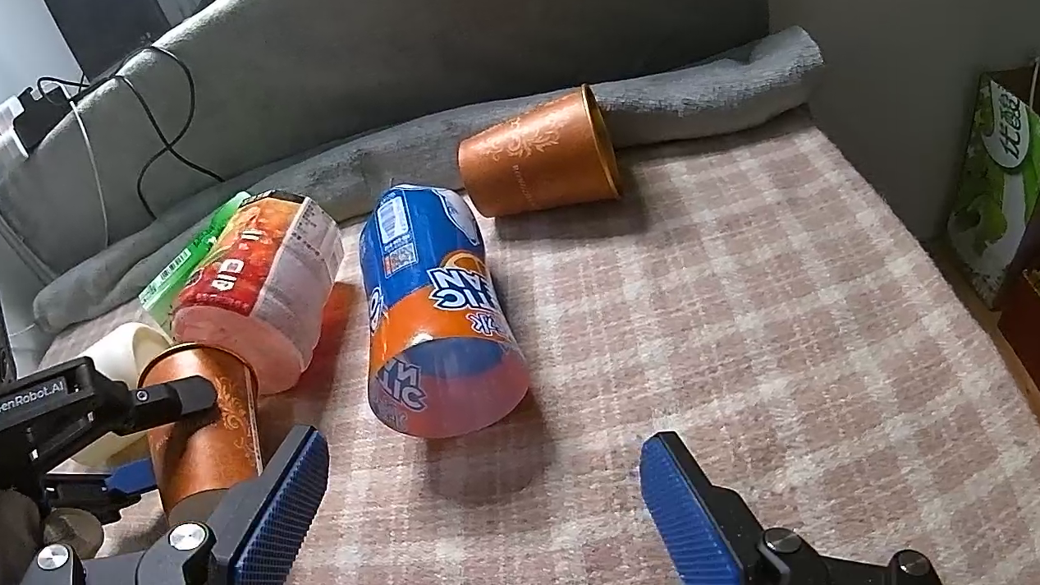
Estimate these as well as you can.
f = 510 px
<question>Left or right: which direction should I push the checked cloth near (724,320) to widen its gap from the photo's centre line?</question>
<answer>right</answer>
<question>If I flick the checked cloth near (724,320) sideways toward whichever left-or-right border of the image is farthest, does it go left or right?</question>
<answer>left</answer>
